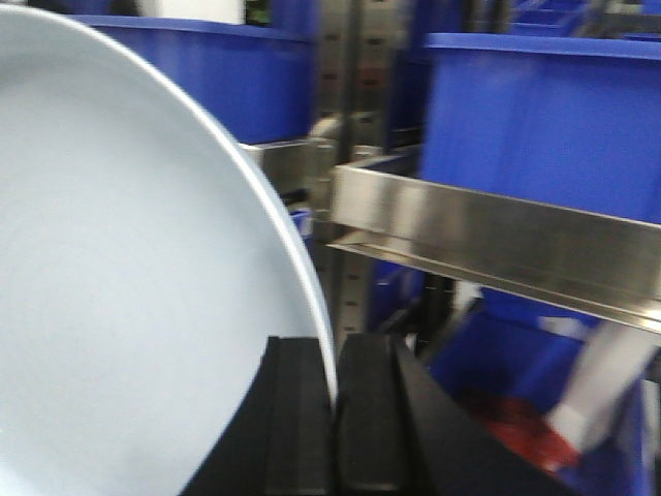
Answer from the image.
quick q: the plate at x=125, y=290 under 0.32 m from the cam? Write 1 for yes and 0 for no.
1

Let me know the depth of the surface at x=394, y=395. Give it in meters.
0.096

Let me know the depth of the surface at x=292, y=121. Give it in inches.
32.1

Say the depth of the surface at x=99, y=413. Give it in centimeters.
16.3

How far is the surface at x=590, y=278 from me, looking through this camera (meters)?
0.500

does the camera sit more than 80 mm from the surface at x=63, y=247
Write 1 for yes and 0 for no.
1

